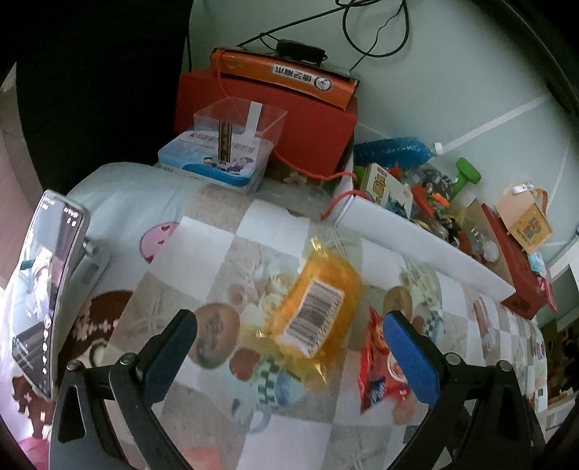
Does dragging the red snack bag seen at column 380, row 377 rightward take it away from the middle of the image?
yes

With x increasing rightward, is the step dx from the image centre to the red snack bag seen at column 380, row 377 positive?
yes

